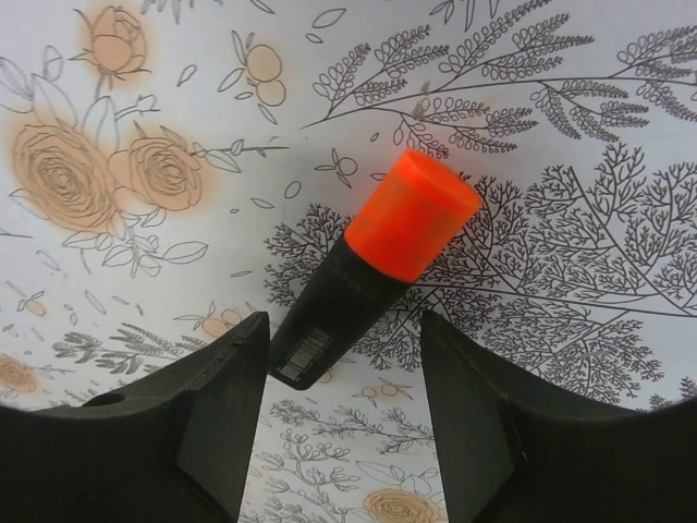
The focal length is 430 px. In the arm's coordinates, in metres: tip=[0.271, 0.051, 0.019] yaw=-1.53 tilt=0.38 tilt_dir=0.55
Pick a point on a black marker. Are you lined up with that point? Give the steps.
Black marker: pixel (335, 307)
Going straight down, the gripper lands at: (344, 321)
Offset right in the picture: about -0.002 m
Offset up in the picture: about 0.012 m
Picture right, in the arm's axes = (cos(yaw), sin(yaw)) = (cos(-1.53), sin(-1.53)) = (0.041, -0.999)
Picture up, in the arm's axes = (-sin(yaw), cos(yaw)) = (0.999, 0.041)
Move = offset right * picture right + offset up * picture up = -0.002 * (0.041, -0.999) + 0.012 * (0.999, 0.041) = (0.012, 0.002) m
Goal = tip + move = (0.271, 0.051) + (0.012, 0.002) = (0.283, 0.053) m
Length of the move = sqrt(0.012^2 + 0.002^2) = 0.012 m
Lined up (within 0.02 m)? 0.012 < 0.02, so yes
